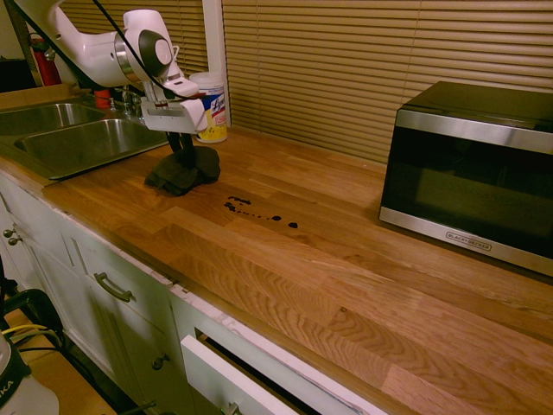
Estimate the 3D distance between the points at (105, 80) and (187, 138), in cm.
21.2
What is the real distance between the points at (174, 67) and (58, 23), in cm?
23.0
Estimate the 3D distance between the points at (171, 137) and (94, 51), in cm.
25.1
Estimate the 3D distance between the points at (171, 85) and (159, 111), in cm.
9.7
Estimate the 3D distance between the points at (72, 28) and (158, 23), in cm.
16.3
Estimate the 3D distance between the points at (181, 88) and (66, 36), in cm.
21.3
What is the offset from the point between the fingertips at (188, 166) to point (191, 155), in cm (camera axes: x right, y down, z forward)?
1.4, -2.4, -2.8
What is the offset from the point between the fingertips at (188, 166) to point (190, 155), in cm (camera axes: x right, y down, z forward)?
1.2, -2.4, -3.0
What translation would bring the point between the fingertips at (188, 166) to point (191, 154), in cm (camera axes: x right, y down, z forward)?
1.4, -2.6, -2.9
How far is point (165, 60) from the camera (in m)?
0.661
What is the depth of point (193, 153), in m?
0.840
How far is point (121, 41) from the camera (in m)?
0.612
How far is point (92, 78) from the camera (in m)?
0.644
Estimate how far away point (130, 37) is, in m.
0.611
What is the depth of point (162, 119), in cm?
80.7
